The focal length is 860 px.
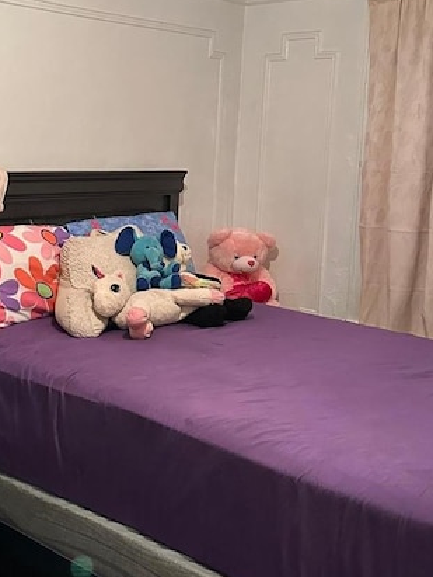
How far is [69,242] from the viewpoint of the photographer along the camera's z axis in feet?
10.9

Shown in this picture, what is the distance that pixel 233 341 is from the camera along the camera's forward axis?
3.28 m

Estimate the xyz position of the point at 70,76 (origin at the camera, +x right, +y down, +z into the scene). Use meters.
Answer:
(-0.67, -0.97, 3.82)

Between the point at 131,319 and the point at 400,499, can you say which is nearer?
the point at 400,499

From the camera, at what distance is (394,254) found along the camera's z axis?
13.8 feet

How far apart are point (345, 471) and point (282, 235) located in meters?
2.71

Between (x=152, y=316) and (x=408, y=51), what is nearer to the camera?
(x=152, y=316)

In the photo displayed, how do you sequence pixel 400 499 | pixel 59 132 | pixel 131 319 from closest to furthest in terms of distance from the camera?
pixel 400 499 < pixel 131 319 < pixel 59 132

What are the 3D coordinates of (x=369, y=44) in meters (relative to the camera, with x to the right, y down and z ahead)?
(0.76, -1.21, 4.25)

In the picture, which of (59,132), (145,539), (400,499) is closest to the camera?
(400,499)

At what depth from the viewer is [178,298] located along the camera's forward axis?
344cm

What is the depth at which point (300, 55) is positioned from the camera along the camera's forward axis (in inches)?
179

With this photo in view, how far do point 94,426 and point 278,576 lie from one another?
72 cm

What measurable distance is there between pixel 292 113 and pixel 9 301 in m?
2.06

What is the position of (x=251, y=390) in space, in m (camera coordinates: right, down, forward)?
(0.10, 0.31, 2.66)

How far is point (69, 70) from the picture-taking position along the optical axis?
12.5 ft

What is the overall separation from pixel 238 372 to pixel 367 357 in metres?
0.57

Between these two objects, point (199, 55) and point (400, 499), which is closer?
point (400, 499)

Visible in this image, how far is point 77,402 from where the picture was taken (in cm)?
263

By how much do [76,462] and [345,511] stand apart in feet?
3.06

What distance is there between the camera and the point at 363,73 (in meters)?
4.33

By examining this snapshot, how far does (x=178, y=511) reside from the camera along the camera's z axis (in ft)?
7.71

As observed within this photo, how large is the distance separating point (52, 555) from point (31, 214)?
1.54 meters
